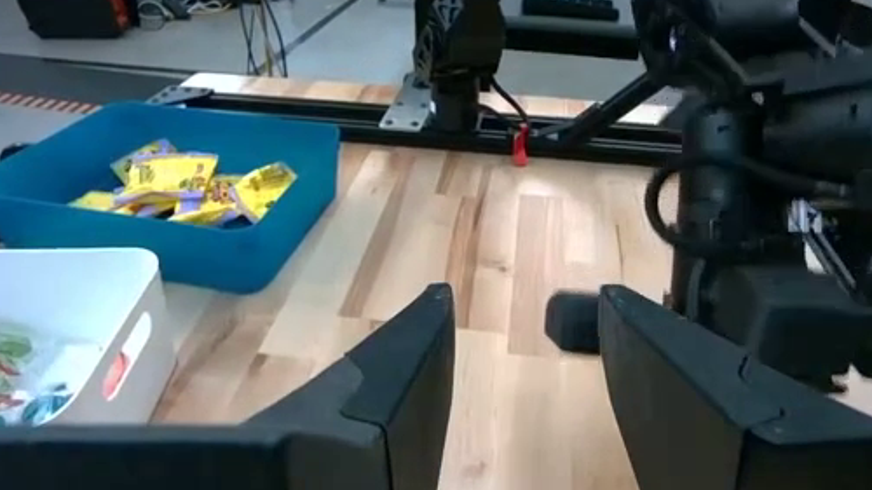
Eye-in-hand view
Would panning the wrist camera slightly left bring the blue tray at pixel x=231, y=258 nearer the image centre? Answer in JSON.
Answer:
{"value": "yes"}
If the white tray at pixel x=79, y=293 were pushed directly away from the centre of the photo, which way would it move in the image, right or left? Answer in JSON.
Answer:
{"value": "left"}
